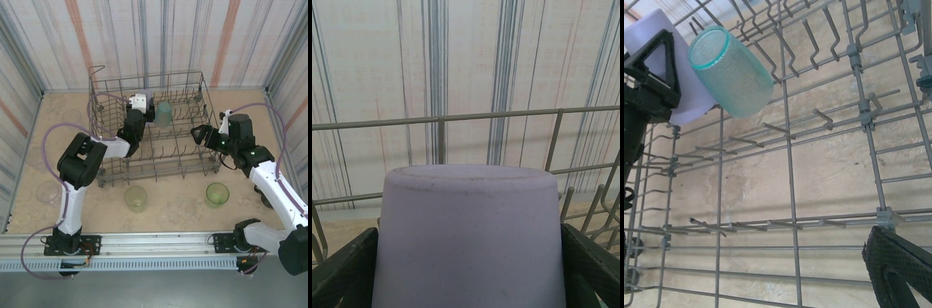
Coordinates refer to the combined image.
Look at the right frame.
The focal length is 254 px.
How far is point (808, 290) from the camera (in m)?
0.276
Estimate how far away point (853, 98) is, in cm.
31.1
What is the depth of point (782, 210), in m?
0.323
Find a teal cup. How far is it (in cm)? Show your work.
Pixel: (732, 70)
Opposite edges: (697, 36), (762, 108)
Apparent size = √((762 − 697)² + (108 − 36)²) = 97 px
Actual size ≈ 11.3 cm
Distance from the camera = focal length × actual size ÷ apparent size = 254 × 11.3 ÷ 97 = 29.6 cm
